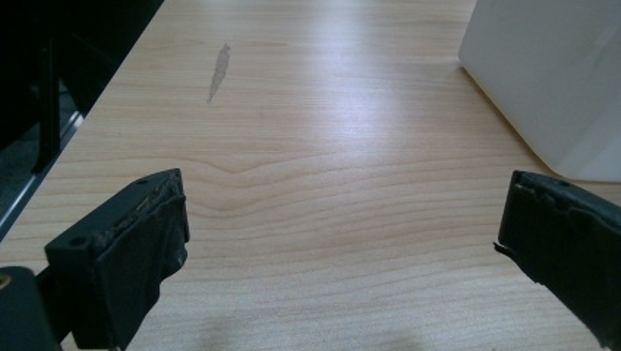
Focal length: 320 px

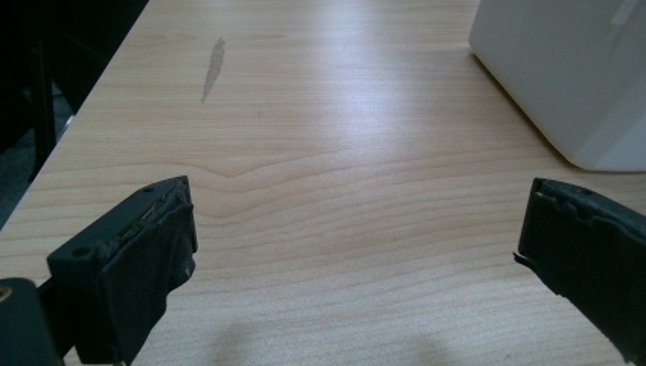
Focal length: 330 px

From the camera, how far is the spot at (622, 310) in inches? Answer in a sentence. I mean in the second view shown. The depth is 2.5in.
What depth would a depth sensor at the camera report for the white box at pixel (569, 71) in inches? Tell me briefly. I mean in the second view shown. Close to 7.0in.
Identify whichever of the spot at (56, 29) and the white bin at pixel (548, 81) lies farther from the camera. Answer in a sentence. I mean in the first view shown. The spot at (56, 29) is farther.
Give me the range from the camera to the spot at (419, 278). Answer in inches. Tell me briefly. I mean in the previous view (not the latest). Close to 5.2in.
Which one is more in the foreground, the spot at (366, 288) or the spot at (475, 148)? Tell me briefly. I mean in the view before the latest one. Closer: the spot at (366, 288)
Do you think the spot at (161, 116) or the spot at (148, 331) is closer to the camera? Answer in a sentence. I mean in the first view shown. The spot at (148, 331) is nearer.
